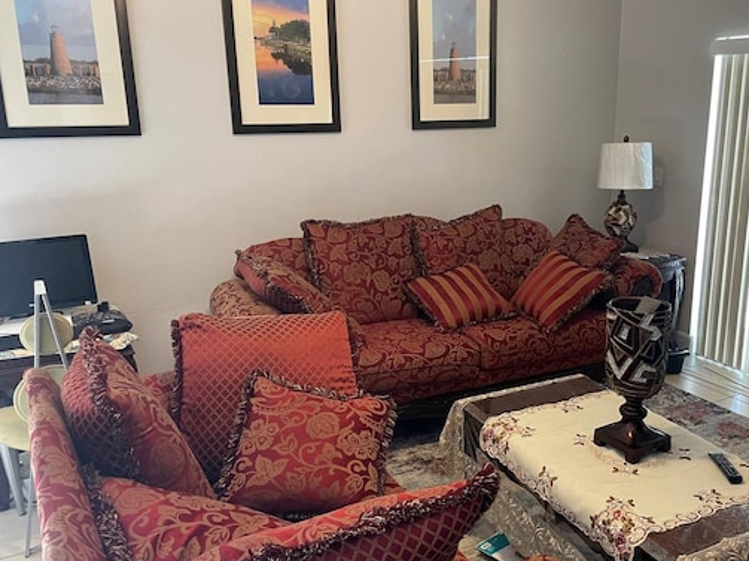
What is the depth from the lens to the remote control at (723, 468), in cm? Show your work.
Edges: (714, 452), (739, 484)
Physical size across the view ≈ 12.1 cm
Apparent size = √((739 − 714)² + (484 − 452)²) = 41 px
Focal length ≈ 690 px
Depth = focal length × physical size ÷ apparent size = 690 × 12.1 ÷ 41 = 203.6 cm
